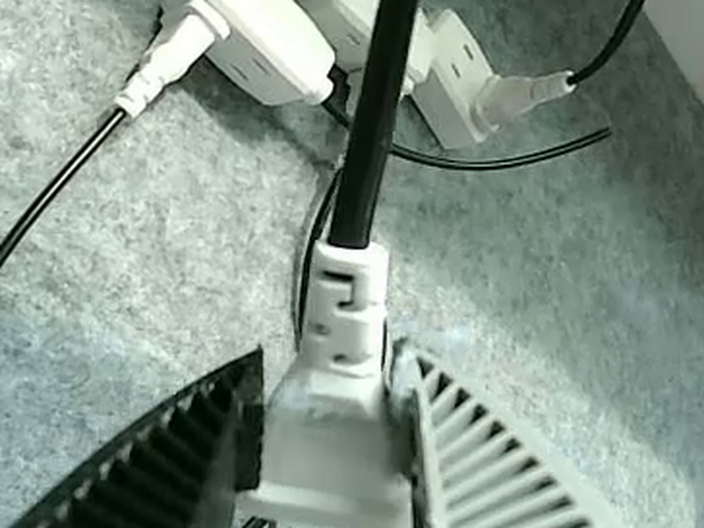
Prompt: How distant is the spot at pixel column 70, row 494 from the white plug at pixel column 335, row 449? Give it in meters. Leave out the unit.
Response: 0.04

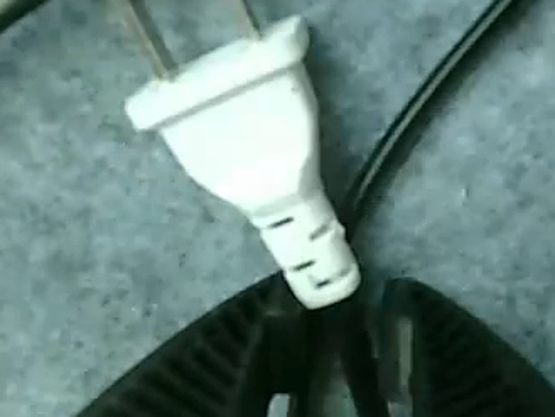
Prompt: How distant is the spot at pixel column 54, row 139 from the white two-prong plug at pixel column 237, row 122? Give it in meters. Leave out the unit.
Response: 0.03

